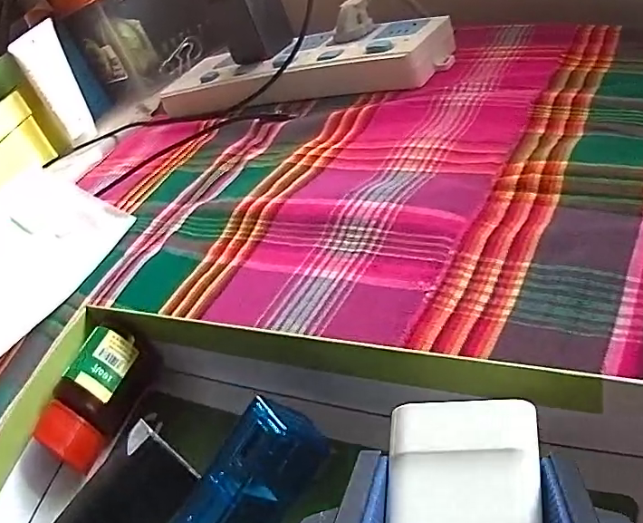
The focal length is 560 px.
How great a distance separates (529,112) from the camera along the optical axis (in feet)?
0.922

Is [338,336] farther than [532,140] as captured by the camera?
No

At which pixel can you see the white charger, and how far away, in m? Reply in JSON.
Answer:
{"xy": [464, 490], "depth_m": 0.100}

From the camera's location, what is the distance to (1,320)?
0.289m

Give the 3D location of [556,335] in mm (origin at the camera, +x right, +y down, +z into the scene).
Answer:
(76, 24, 169)

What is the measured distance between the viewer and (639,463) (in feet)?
0.394

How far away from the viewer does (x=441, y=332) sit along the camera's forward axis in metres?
0.189

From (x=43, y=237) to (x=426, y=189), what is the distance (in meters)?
0.253

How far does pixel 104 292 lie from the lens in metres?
0.297

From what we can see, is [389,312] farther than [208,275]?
No

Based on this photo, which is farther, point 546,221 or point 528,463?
point 546,221

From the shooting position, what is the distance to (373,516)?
9.5cm

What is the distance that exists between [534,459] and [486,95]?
0.257 metres

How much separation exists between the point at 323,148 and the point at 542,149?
0.128m

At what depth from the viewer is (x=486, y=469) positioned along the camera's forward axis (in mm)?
102

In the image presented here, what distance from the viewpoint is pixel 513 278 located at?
0.635 ft

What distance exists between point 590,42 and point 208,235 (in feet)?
0.912

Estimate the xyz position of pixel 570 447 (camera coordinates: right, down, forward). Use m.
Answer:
(0.064, 0.049, 0.130)
